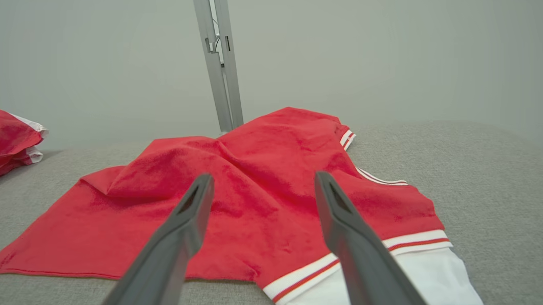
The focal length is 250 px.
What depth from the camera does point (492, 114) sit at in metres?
0.73

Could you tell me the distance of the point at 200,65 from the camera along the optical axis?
0.68 m

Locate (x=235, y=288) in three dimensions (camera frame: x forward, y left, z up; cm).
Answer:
(19.4, 2.8, -10.8)

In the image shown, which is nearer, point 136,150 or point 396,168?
point 396,168

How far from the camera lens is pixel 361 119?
2.442ft

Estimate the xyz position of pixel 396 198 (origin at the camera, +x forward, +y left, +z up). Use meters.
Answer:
(0.242, -0.116, -0.043)

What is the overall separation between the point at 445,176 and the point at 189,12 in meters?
0.63

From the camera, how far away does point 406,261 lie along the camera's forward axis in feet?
0.65

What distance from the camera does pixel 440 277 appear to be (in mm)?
181

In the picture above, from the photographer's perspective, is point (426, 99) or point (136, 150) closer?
point (136, 150)

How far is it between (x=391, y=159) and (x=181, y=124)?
609mm

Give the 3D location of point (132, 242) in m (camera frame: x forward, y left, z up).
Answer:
(0.231, 0.134, -0.087)

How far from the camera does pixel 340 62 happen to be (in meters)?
0.67

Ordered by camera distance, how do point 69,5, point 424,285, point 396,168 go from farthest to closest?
point 69,5, point 396,168, point 424,285

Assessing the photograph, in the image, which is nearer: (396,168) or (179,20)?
(396,168)

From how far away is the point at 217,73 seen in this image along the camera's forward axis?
686 mm

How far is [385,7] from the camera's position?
610 mm

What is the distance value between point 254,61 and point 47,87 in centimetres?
63.0

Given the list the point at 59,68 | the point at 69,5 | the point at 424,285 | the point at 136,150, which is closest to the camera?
the point at 424,285

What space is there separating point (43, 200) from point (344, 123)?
69.2 centimetres

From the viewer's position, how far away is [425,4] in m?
0.61

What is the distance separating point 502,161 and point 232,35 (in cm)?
58.5

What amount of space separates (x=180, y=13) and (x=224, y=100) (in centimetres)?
24.1
